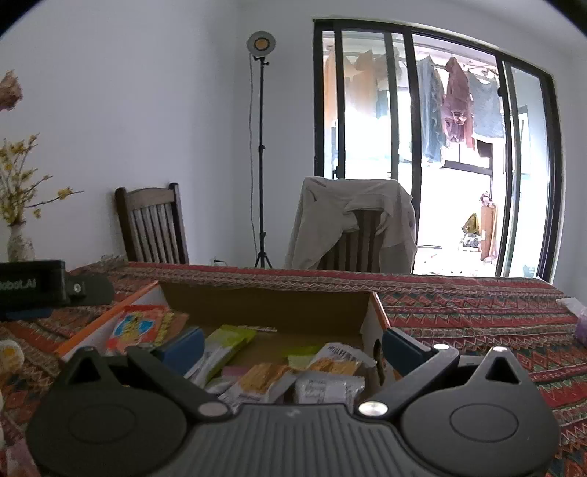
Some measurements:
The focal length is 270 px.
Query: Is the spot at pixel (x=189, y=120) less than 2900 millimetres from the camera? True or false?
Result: true
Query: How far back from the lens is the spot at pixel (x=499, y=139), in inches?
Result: That's 84.7 inches.
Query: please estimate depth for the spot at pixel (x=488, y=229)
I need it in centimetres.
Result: The depth is 310.8 centimetres.
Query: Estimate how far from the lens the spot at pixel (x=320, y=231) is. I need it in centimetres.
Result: The spot at pixel (x=320, y=231) sits about 115.9 centimetres away.
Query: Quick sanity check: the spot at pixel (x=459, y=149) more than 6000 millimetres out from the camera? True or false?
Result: false
